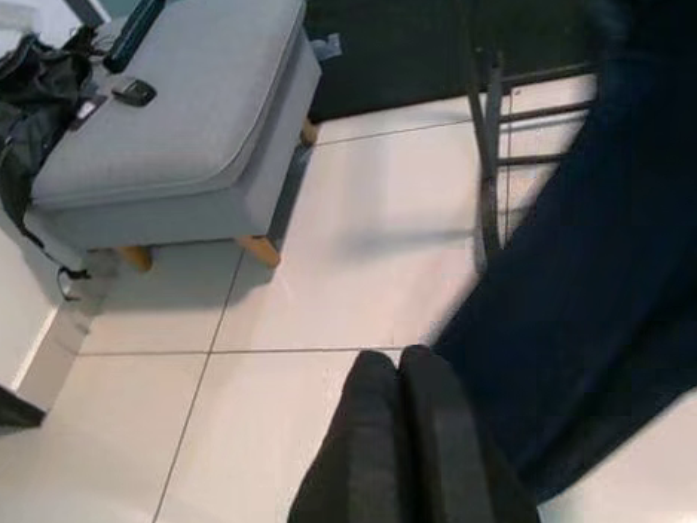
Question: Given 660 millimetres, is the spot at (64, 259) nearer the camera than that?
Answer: Nope

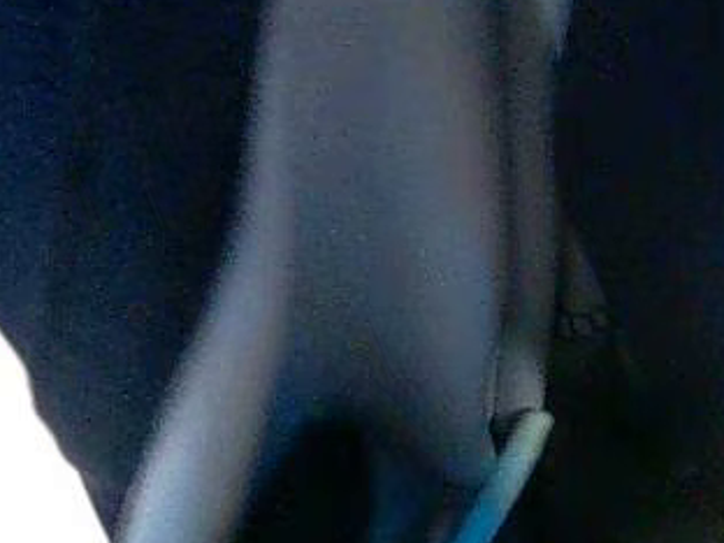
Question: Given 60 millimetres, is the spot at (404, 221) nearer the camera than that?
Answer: Nope

